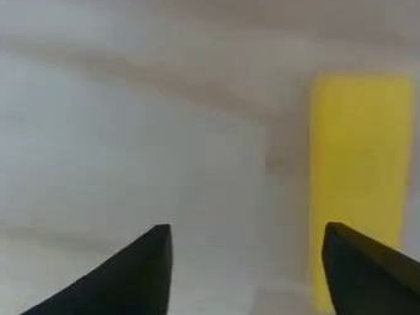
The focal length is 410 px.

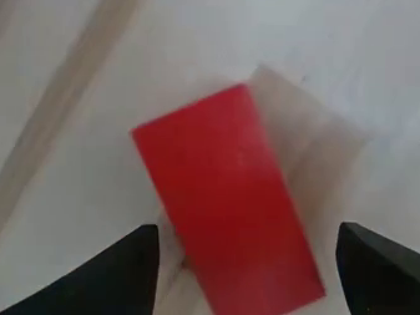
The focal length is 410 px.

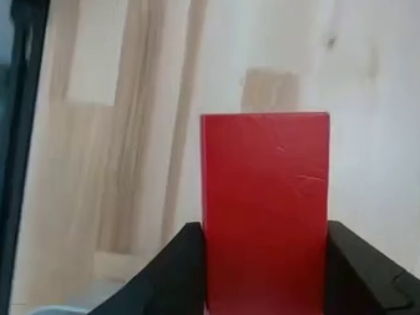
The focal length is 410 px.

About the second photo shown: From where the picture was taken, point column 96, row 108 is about 104 millimetres away.
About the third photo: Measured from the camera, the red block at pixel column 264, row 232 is 93 millimetres away.
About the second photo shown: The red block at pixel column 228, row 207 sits 97 millimetres from the camera.
